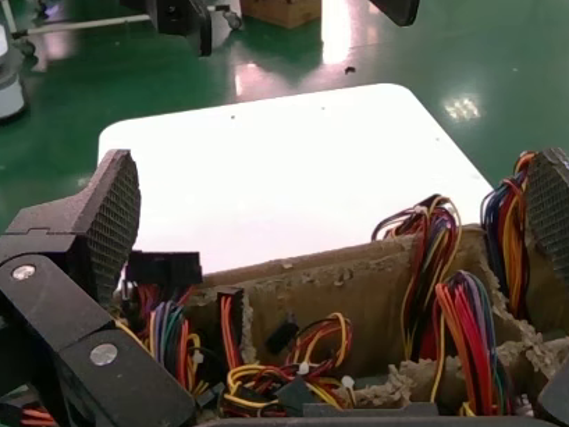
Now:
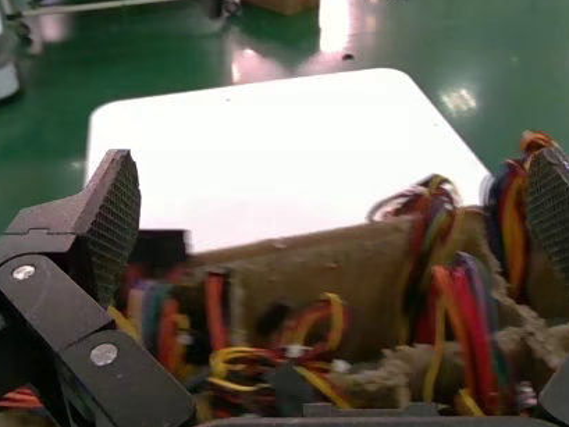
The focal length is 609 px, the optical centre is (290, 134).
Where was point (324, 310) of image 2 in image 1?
[331, 329]
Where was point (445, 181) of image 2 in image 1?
[446, 201]
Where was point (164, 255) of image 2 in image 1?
[177, 276]
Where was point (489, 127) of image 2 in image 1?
[491, 136]
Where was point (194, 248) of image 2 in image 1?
[204, 269]
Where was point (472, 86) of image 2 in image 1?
[474, 96]
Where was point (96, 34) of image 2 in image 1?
[100, 50]
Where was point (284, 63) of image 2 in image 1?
[287, 77]
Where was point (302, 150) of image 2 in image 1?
[306, 166]
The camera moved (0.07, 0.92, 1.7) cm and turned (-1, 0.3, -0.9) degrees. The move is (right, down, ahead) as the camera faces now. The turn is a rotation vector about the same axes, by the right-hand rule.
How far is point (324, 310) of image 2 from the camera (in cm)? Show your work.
Match in image 1: (331, 329)
Lens distortion: small
With the camera's turn undone = (331, 329) rotated by (1, -0.3, 0.9) degrees = (325, 318)
Disparity in y = 318 - 310 = 8 px, too small to triangulate
Depth ≈ 34.1 cm
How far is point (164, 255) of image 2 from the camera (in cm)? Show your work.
Match in image 1: (177, 276)
Lens distortion: small
With the camera's turn undone = (177, 276) rotated by (1, -0.3, 0.9) degrees = (172, 263)
Disparity in x = 172 - 164 = 8 px, too small to triangulate
Depth ≈ 35.9 cm
